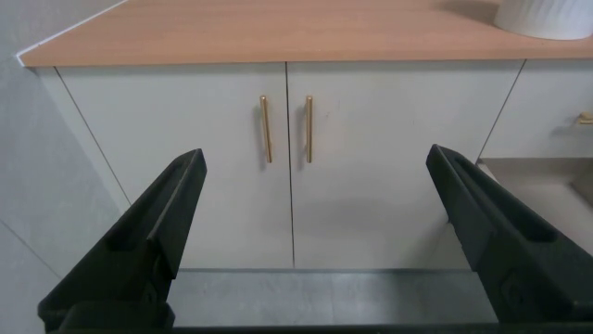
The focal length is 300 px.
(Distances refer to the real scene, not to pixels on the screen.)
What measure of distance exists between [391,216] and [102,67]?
694 mm

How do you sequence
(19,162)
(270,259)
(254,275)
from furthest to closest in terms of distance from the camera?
1. (254,275)
2. (270,259)
3. (19,162)

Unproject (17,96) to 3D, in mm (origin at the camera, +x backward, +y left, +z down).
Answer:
(-497, 464, -129)

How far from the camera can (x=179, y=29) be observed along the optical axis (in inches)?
23.59

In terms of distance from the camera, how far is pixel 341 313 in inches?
36.94

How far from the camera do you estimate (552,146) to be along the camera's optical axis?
61.3 cm

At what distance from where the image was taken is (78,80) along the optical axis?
528 mm

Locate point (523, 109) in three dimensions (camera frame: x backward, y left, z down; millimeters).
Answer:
(-552, -430, -120)

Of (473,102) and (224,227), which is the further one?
(224,227)

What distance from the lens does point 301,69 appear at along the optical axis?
505 millimetres

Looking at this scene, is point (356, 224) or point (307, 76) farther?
point (356, 224)

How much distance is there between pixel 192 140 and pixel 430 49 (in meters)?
0.466

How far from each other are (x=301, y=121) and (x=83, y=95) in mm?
404

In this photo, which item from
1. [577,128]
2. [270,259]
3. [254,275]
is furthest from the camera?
[254,275]

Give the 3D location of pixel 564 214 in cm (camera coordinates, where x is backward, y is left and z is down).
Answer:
(-76.0, -69.7, 10.7)

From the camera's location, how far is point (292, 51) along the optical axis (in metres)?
0.480

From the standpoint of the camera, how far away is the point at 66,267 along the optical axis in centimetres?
59.8

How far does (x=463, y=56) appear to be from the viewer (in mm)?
482

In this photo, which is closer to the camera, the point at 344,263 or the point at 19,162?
the point at 19,162

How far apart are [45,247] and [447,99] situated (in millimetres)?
786

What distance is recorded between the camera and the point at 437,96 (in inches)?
21.08

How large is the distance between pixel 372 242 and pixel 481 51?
0.538 metres

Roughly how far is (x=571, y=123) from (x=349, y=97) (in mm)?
444
